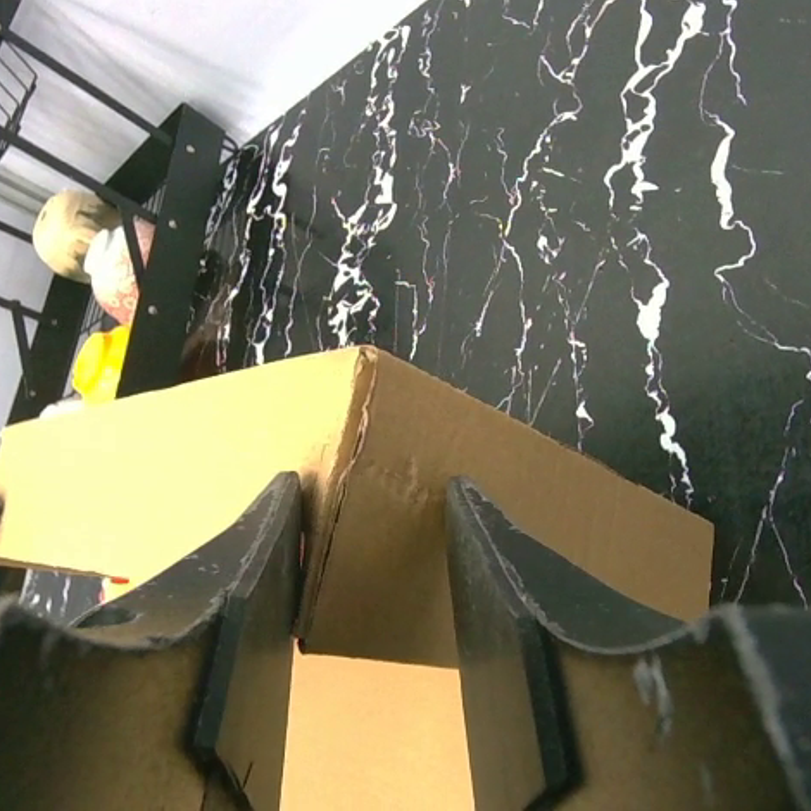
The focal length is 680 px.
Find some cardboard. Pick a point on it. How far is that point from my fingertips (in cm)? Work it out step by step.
Where the fingertips would meet: pixel (376, 492), depth: about 14.9 cm
Cardboard: pixel (119, 487), depth: about 21.3 cm
Ahead = object depth - fingertip depth = 21.3 - 14.9 = 6.4 cm
Right of the fingertips: about -8.2 cm
Down from the fingertips: about 0.7 cm
Total distance = sqrt(ahead^2 + right^2 + down^2) = sqrt(6.4^2 + (-8.2)^2 + 0.7^2) = 10.4 cm
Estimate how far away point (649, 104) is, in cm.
34.0
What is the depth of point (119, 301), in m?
0.672
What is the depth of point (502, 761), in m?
0.084
